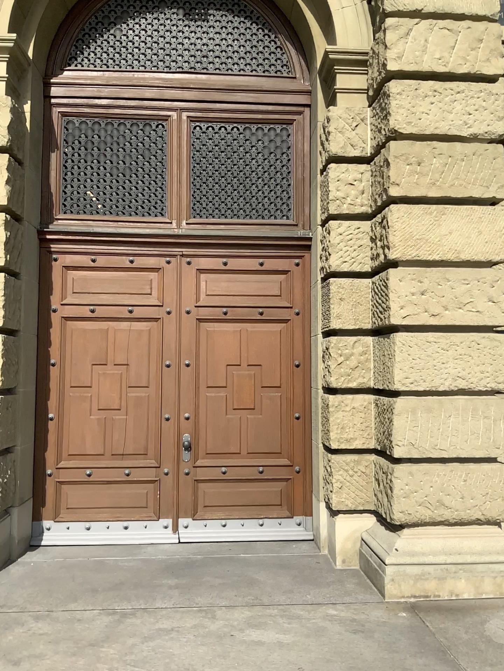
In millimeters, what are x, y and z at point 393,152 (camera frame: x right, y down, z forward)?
(1148, -1418, 4496)

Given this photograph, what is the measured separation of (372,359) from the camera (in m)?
4.59

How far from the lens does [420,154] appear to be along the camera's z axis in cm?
446

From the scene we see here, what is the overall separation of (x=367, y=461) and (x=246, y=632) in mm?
1711

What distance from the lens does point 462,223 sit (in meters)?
4.39

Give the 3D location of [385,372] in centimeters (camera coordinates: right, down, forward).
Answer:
(109, 36, 453)

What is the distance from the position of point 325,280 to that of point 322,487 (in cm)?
185

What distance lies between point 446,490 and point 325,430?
1114mm

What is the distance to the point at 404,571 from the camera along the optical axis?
4016 mm

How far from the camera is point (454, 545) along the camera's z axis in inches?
162

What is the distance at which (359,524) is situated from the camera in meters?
4.56

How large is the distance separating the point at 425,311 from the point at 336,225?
3.75 ft

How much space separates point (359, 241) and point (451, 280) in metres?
0.85

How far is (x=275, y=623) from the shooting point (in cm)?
359

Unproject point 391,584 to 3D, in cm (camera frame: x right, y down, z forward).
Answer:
(100, 184, 400)

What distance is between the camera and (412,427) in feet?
14.2

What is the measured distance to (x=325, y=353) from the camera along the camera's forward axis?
4895 mm
